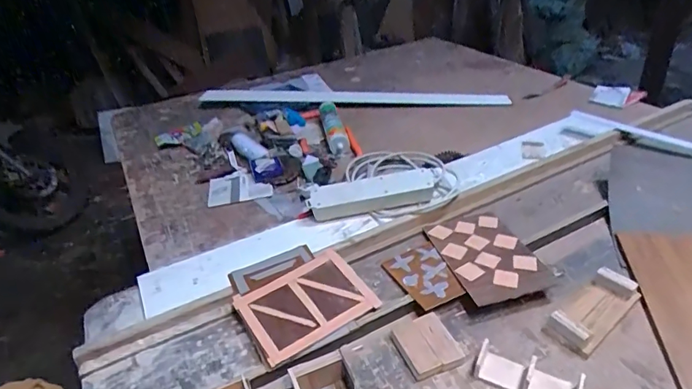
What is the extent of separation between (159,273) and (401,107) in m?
0.77

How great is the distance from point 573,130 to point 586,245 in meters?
0.39

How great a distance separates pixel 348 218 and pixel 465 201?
21.5 centimetres

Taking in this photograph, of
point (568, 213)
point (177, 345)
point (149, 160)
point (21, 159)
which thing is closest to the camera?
point (177, 345)

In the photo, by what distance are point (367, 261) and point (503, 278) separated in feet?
0.69

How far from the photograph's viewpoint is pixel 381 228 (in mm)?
767

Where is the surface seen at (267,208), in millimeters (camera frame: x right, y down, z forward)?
(-157, 27, 909)

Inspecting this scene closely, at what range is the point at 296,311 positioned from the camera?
0.64m

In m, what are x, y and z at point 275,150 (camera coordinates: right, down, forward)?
(-0.167, -0.105, 1.075)

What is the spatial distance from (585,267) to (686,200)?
9.79 inches

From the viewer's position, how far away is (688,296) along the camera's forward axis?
2.086 feet

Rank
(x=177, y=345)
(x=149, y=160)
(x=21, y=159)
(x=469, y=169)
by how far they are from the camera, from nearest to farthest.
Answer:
(x=177, y=345) → (x=469, y=169) → (x=149, y=160) → (x=21, y=159)

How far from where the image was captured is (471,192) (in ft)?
2.73

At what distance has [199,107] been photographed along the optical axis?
1415 millimetres

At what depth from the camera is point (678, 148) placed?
918 mm

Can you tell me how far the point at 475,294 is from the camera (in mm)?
637

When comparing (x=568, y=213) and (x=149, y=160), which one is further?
(x=149, y=160)

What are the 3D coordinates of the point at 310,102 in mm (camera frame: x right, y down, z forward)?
(-101, -257, 1280)

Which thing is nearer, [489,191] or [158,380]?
[158,380]

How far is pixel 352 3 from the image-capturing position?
2.21m

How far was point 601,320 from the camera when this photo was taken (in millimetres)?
615

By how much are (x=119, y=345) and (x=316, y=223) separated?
14.68 inches

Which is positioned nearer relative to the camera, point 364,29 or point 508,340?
point 508,340
